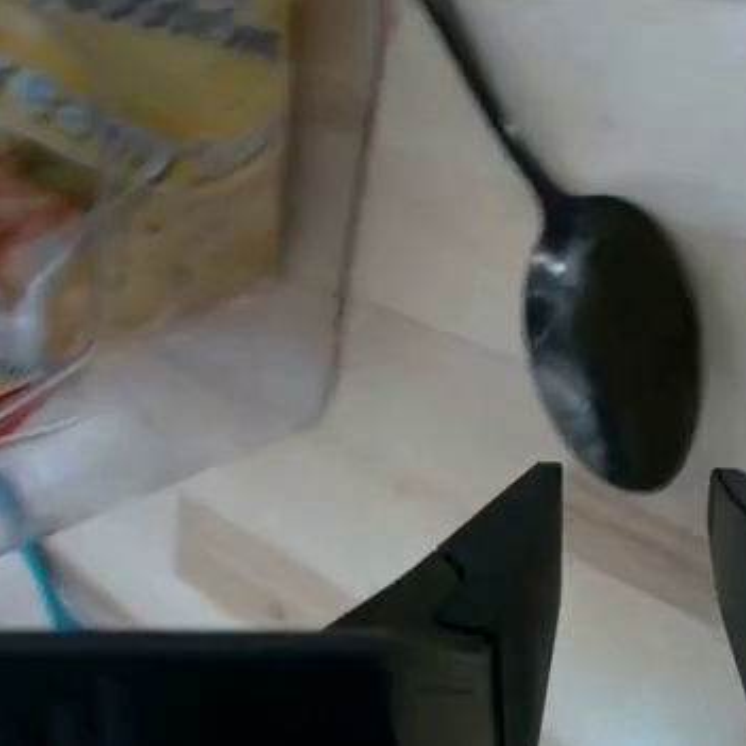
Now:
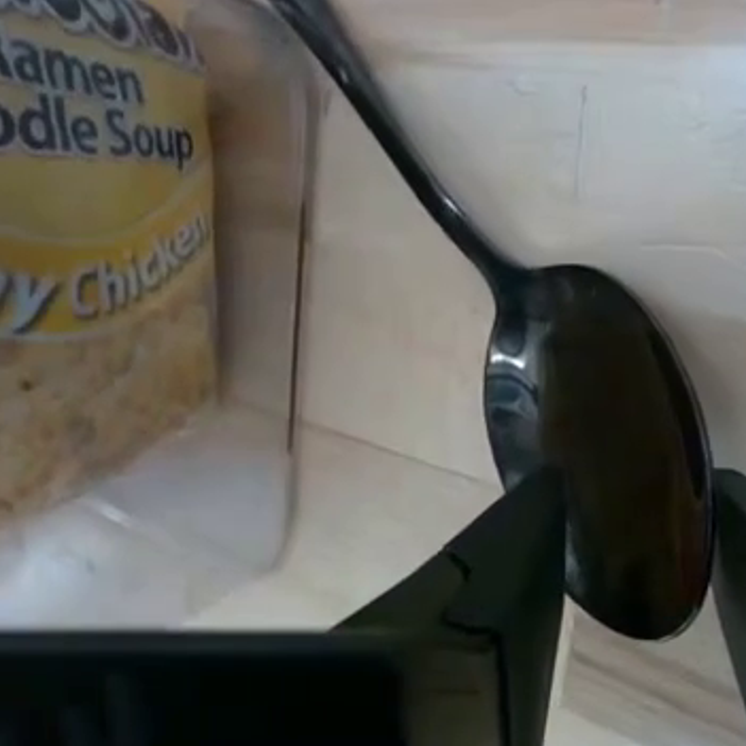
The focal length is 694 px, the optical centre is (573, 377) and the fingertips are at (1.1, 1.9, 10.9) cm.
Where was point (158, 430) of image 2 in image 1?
[234, 289]
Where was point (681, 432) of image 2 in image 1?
[685, 331]
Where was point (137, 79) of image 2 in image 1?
out of view
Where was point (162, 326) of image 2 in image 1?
[247, 197]
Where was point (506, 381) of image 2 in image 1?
[546, 279]
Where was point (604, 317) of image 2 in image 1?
[637, 242]
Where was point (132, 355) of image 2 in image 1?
[224, 219]
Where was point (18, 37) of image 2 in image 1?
out of view
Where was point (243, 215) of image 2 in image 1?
[313, 114]
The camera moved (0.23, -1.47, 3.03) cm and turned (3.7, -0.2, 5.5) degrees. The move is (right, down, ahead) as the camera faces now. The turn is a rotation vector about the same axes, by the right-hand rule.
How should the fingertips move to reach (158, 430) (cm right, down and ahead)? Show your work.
In image 1: (234, 289)
Lens distortion: small
With the camera's turn undone = (234, 289) rotated by (-3.7, 0.2, -5.5) degrees = (234, 367)
Parallax in x = 234 - 158 = 76 px
Pixels from centre = 234 - 573 = -339 px
Depth = (focal length * move right - pixels from centre * move ahead) / parallax = (694 * 0.23 - (-339) * 3.03) / 76 = (159.62 - (-1027.17)) / 76 = 1186.79 / 76 = 15.6 cm
Right of the camera = (x - centre x) * depth / focal length = (158 - 573) * 15.6 / 694 = -9.3 cm
Down from the camera = (y - centre y) * depth / focal length = (430 - 377) * 15.6 / 694 = 1.2 cm
Offset = (right, down, depth) - fingertips = (-9.3, 1.2, 15.6) - (1.1, 1.9, 10.9) = (-10.4, -0.7, 4.7) cm
If I closed now, would that point be between the fingertips? no
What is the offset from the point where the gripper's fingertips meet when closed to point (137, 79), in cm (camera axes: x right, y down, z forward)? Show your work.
In image 1: out of view, so can't triangulate
Depth by eye ≈ 13.5 cm
Right of the camera ≈ -8.6 cm
Down from the camera ≈ -5.9 cm
Offset = (right, down, depth) - fingertips = (-8.6, -5.9, 13.5) - (1.1, 1.9, 10.9) = (-9.7, -7.8, 2.6) cm
If I closed now, would that point be between the fingertips? no
